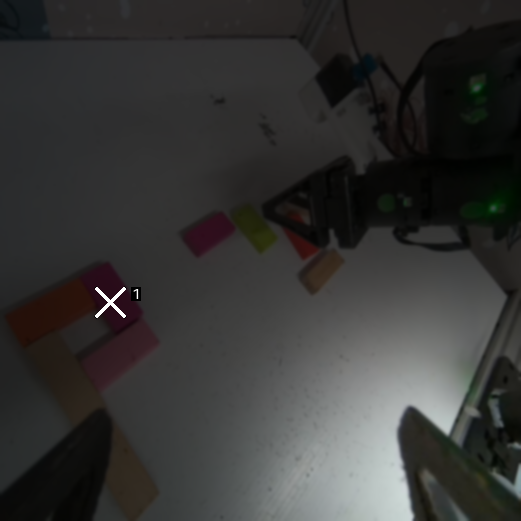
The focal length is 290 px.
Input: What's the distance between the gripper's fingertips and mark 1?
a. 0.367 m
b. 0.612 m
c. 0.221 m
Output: c.
